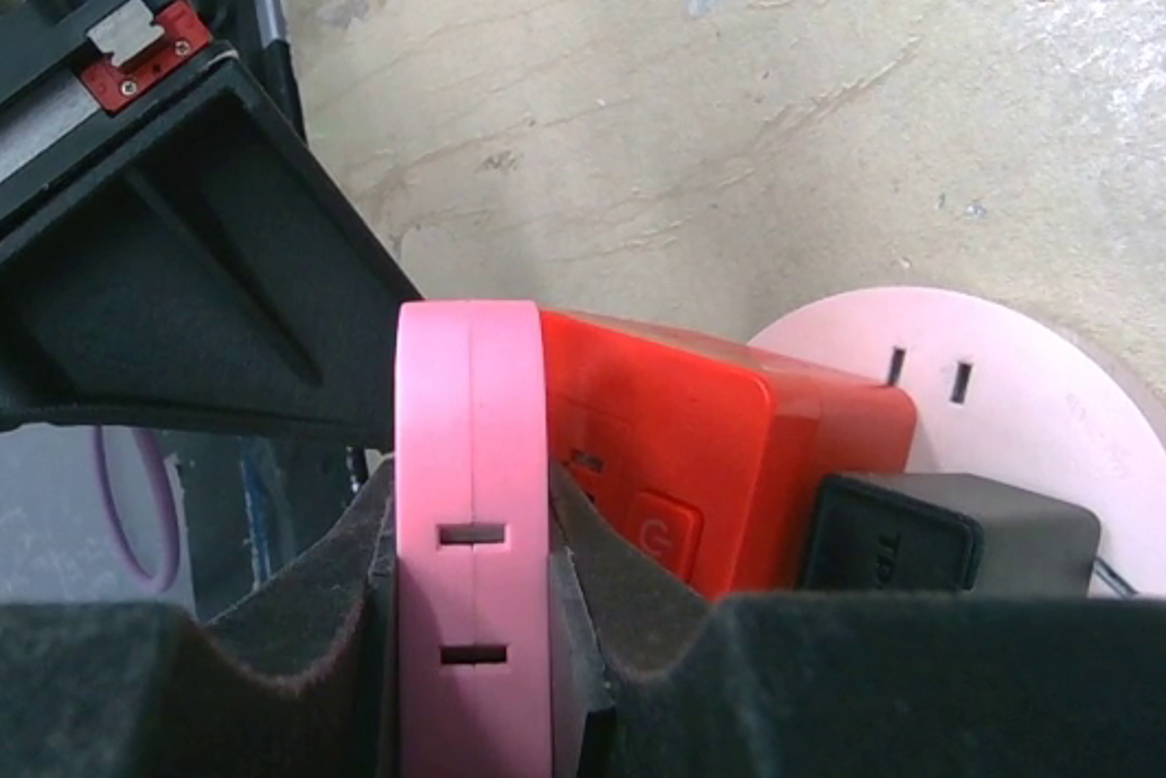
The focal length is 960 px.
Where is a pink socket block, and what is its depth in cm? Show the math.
Pixel: (467, 358)
Edge pixels: (398, 552), (547, 550)
Size in the image = √((547 − 398)² + (552 − 550)²) = 149 px
Actual size ≈ 1.5 cm
Depth = focal length × actual size / size in the image = 960 × 1.5 / 149 = 9.7 cm
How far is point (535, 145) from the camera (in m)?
0.303
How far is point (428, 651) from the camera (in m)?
0.094
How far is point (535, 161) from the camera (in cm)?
30.2
